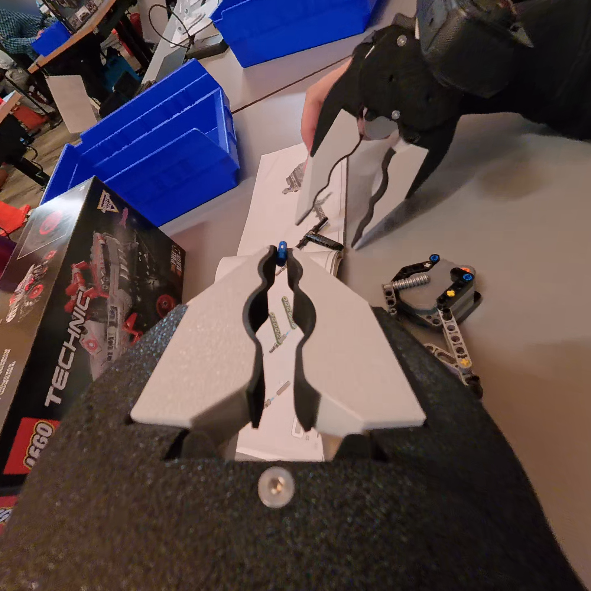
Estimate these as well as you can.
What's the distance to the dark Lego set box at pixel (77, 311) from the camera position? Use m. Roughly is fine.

0.23

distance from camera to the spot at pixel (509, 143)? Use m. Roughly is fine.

0.29

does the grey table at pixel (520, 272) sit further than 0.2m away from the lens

yep

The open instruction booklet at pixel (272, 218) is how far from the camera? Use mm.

363

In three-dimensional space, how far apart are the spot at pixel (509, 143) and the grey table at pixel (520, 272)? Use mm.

139

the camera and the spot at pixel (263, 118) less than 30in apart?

yep

